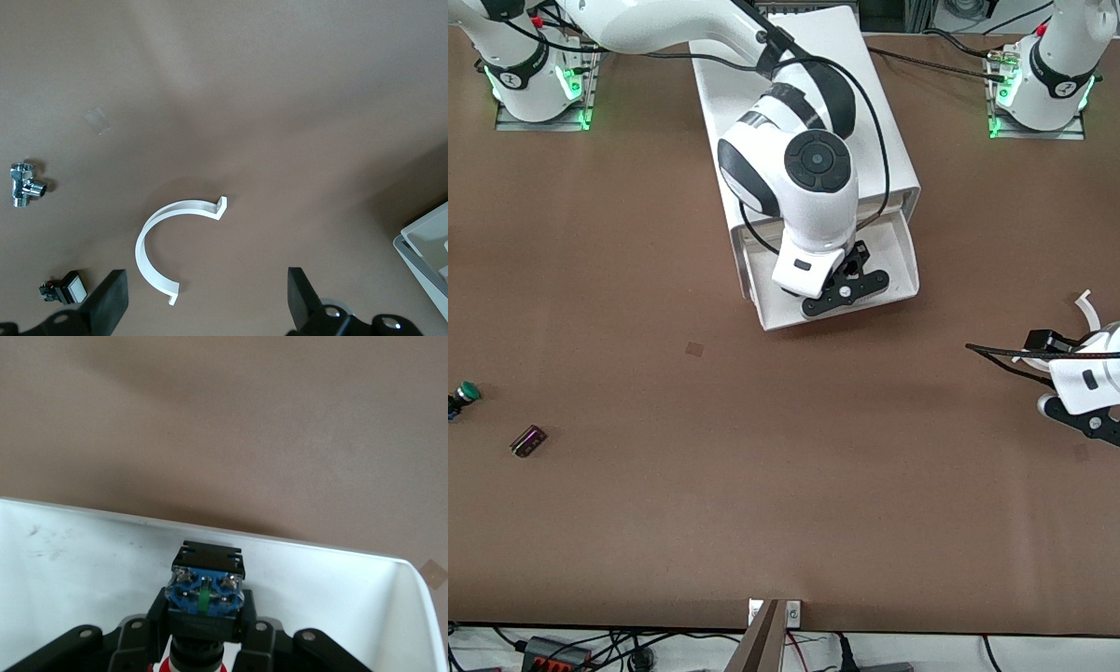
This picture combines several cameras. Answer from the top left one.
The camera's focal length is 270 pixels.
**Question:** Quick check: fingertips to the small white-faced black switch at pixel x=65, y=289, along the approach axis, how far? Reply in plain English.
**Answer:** 21.9 cm or so.

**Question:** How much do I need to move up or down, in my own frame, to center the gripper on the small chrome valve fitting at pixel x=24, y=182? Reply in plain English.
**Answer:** Offset is 3.1 cm up.

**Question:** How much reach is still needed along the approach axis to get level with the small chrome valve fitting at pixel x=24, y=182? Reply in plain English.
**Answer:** 18.3 cm from the fingertips.

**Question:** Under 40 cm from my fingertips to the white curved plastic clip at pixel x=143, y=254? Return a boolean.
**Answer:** true

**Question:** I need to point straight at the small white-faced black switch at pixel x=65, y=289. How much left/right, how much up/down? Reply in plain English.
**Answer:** 22.6 cm to the left and 13.1 cm down, then it's aligned.

